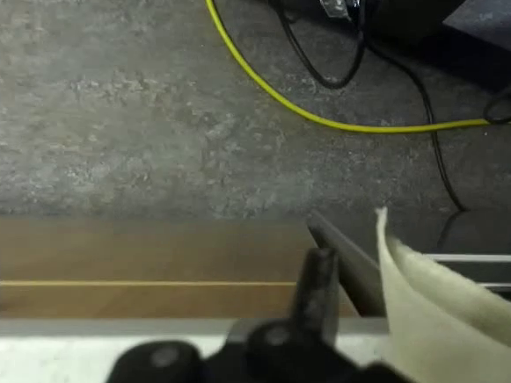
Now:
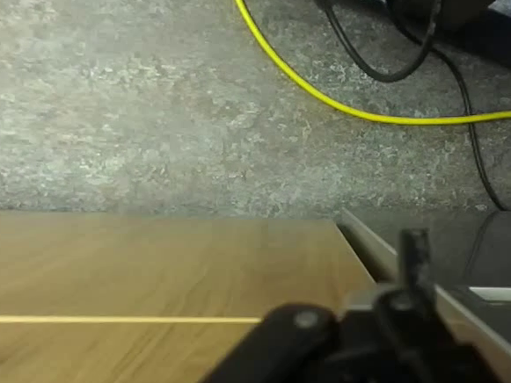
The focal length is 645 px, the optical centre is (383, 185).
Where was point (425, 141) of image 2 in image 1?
[391, 148]
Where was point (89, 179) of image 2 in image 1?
[76, 186]
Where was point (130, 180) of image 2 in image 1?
[115, 187]
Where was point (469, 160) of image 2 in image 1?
[432, 165]
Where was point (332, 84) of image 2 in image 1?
[304, 96]
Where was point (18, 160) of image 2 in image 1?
[10, 168]
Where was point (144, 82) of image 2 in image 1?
[128, 95]
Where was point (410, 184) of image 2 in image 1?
[377, 189]
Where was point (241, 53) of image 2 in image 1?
[219, 67]
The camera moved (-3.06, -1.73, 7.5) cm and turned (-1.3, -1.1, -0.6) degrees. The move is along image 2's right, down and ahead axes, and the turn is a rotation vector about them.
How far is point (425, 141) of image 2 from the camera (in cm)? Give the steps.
Same point in image 1: (391, 148)
Lens distortion: small
Without the rotation = (391, 148) rotated by (1.3, 1.1, 0.6) degrees = (404, 133)
Disparity in x = 404 - 425 = -21 px
Pixels from centre = 404 - 383 = 21 px
Depth = (focal length * move right - pixels from centre * move ahead) / disparity = (645 * (-3.06) - 21 * 7.5) / (-21) = (-1973.7 - 157.5) / (-21) = -2131.2 / (-21) = 101.5 cm
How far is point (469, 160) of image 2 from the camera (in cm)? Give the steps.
Same point in image 1: (432, 165)
Lens distortion: small
Without the rotation = (432, 165) rotated by (1.3, 1.1, 0.6) degrees = (445, 151)
Disparity in x = 445 - 469 = -24 px
Pixels from centre = 445 - 383 = 62 px
Depth = (focal length * move right - pixels from centre * move ahead) / disparity = (645 * (-3.06) - 62 * 7.5) / (-24) = (-1973.7 - 465) / (-24) = -2438.7 / (-24) = 101.6 cm
